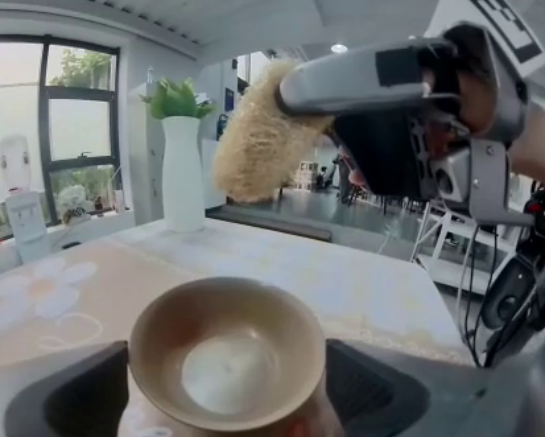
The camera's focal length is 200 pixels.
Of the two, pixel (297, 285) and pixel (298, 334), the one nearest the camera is pixel (298, 334).
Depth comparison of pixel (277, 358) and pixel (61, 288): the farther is pixel (61, 288).
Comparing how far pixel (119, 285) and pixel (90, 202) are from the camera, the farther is pixel (90, 202).
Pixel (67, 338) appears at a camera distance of 3.9 in.
